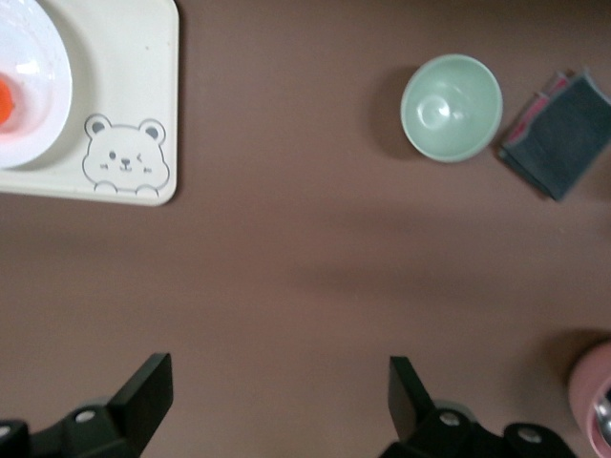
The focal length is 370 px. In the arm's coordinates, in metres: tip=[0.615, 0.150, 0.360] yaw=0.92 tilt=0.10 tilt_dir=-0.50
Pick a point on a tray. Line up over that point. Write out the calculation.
Tray: pixel (113, 153)
Where the gripper would land: (293, 217)
Gap right in the picture ≈ -0.236 m
Gap up in the picture ≈ 0.093 m
Picture right, in the arm's axes = (cos(yaw), sin(yaw)) = (cos(0.92), sin(0.92)) = (0.606, 0.796)
Picture up, in the arm's axes = (-sin(yaw), cos(yaw)) = (-0.796, 0.606)
Move = gap right · picture right + gap up · picture up = -0.236 · (0.606, 0.796) + 0.093 · (-0.796, 0.606) = (-0.217, -0.131) m
New position = tip + move = (0.615, 0.150) + (-0.217, -0.131) = (0.398, 0.019) m
Length of the move = √((-0.217)² + (-0.131)²) = 0.253 m
Lined up to begin with (within 0.02 m)? 0.253 ≥ 0.02, so no
